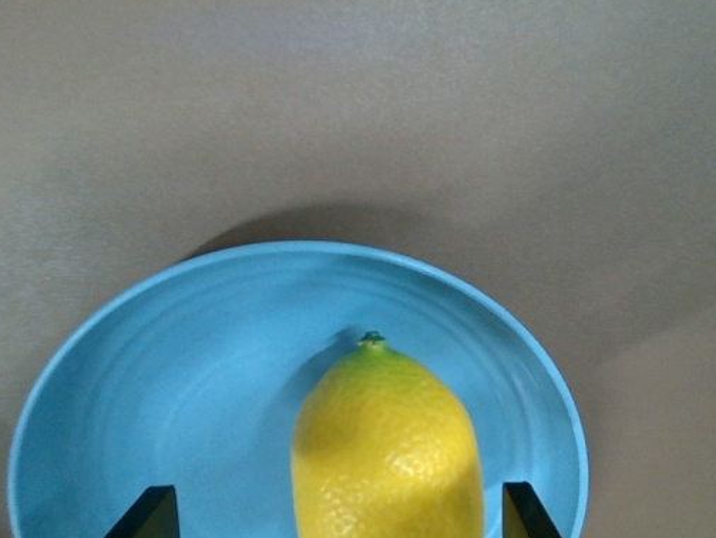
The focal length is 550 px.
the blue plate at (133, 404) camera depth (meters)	0.204
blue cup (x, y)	No blue cup visible
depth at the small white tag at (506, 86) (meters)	Not found
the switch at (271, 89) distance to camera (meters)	Switch not found
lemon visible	Yes
